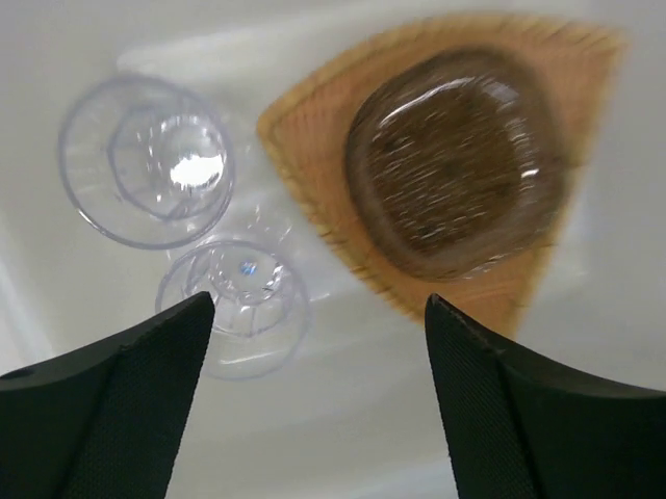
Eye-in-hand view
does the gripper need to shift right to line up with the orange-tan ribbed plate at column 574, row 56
Yes
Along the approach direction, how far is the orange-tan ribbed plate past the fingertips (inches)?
7.1
